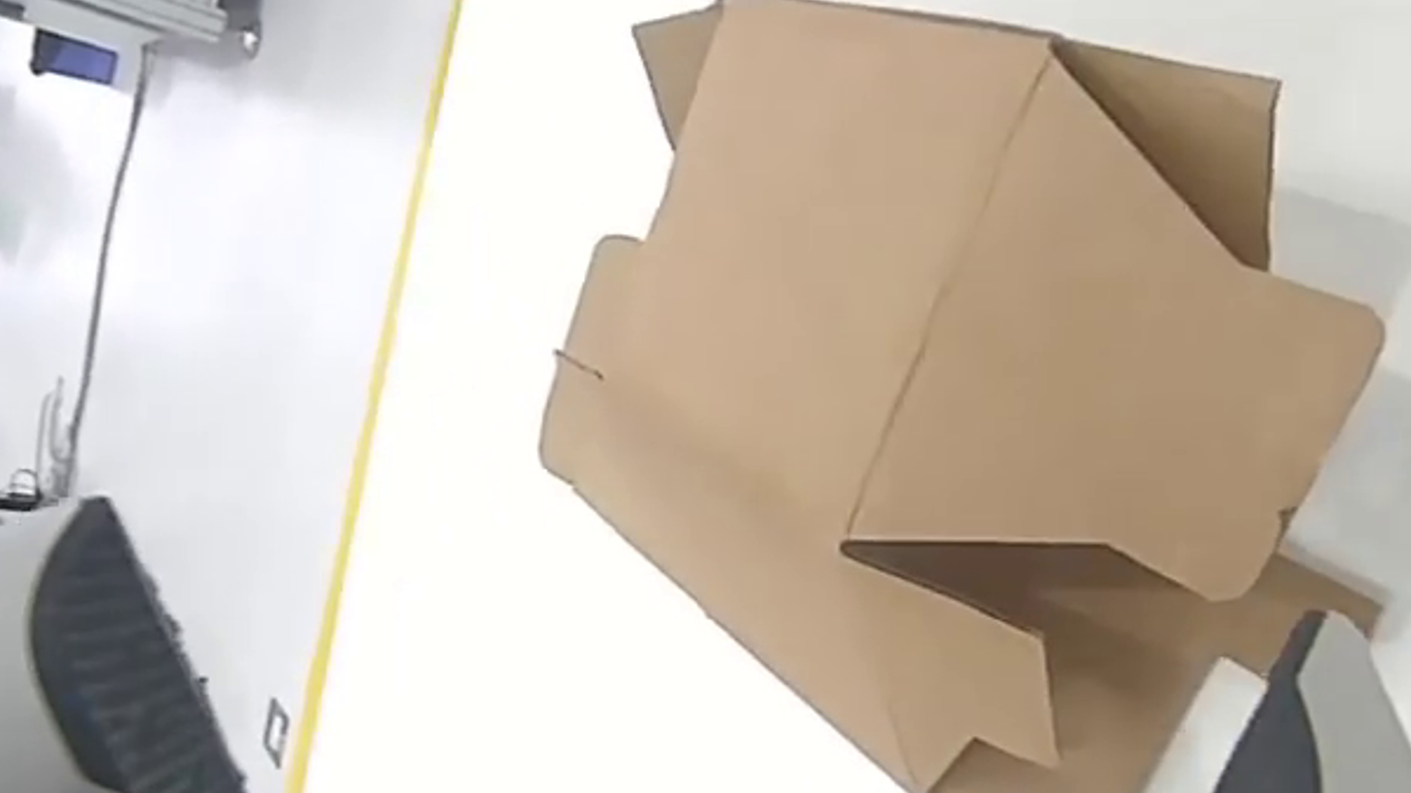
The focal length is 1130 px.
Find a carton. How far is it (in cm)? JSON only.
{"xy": [949, 376], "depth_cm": 16.8}
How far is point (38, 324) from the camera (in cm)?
453.2
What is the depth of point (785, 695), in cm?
27.1
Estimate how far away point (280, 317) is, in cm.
243.0
